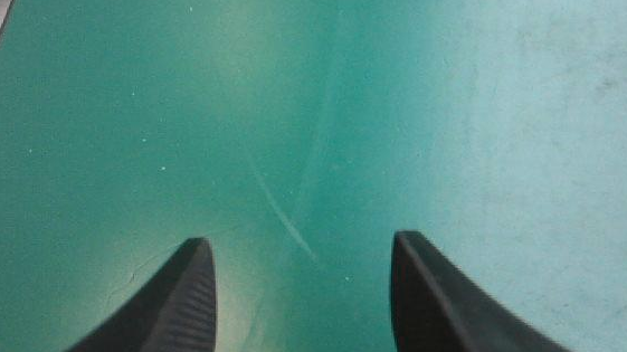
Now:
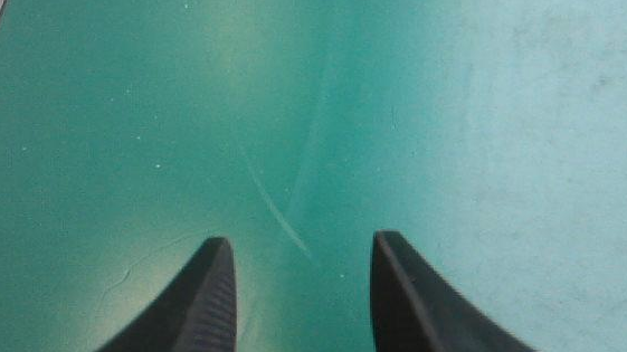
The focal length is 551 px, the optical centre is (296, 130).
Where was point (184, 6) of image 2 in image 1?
[189, 8]
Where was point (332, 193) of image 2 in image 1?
[337, 196]
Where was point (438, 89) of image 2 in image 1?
[443, 92]
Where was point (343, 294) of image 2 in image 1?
[349, 296]
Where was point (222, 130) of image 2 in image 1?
[227, 132]
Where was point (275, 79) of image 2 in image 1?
[280, 82]
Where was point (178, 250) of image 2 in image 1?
hidden
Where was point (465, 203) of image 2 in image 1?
[470, 206]
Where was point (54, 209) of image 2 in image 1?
[59, 211]
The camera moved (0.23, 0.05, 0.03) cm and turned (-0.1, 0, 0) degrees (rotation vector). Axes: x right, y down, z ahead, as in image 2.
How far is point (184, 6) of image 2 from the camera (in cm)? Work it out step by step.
Same point in image 1: (189, 8)
Lens distortion: small
Without the rotation = (189, 8) rotated by (0.1, 0, 0) degrees = (189, 7)
Disparity in x = 189 − 184 = 5 px, too small to triangulate
Depth by eye ≈ 31.0 cm
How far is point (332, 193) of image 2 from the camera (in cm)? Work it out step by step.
Same point in image 1: (337, 196)
Lens distortion: small
Without the rotation = (337, 196) rotated by (0.1, 0, 0) degrees = (337, 195)
Disparity in x = 337 − 332 = 5 px, too small to triangulate
Depth by eye ≈ 25.6 cm
